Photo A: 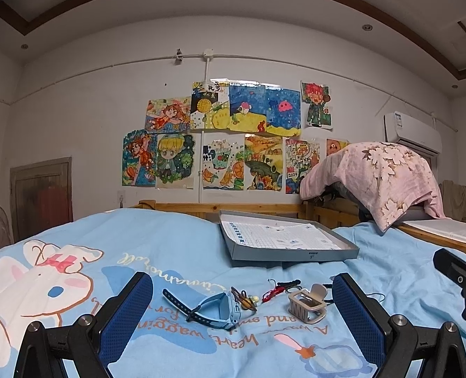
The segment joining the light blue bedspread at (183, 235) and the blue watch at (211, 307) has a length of 0.21 m.
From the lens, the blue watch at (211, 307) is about 0.28 m away.
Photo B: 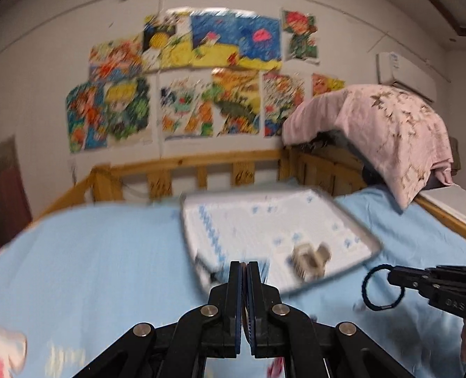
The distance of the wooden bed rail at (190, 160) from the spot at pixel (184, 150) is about 0.07 m.
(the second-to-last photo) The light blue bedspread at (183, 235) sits 0.46 m from the camera.
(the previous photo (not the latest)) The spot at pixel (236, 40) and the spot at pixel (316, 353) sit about 1.75 m from each other.
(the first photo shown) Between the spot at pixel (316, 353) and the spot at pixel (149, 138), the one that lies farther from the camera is the spot at pixel (149, 138).
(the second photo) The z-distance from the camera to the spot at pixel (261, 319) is 0.06 m.
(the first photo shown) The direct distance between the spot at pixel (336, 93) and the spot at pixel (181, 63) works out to 1.16 m.
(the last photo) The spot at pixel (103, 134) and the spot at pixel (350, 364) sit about 1.22 m from each other.
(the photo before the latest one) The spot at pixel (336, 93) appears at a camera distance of 1.41 m.
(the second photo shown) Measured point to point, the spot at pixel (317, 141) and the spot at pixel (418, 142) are 0.50 m apart.
